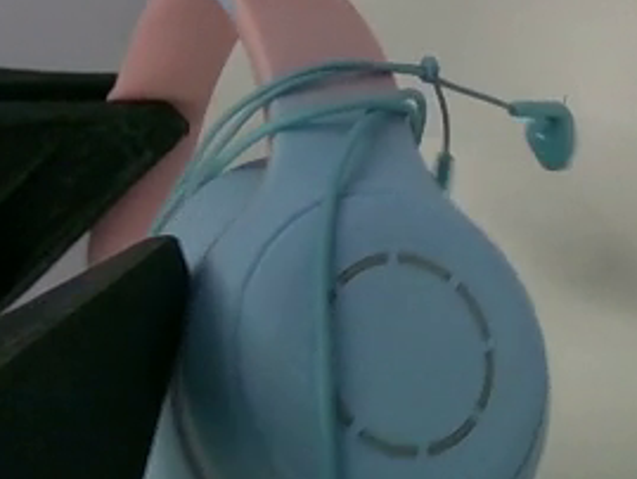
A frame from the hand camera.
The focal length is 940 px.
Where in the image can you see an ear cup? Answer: x=368, y=385
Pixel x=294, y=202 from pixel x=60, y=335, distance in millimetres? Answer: 45 mm
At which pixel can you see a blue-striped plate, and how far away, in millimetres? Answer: The camera can't see the blue-striped plate from here.
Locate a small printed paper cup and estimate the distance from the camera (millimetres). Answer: I don't see the small printed paper cup anywhere in the frame.
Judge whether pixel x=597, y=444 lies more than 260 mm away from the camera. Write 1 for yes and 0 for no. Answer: 1
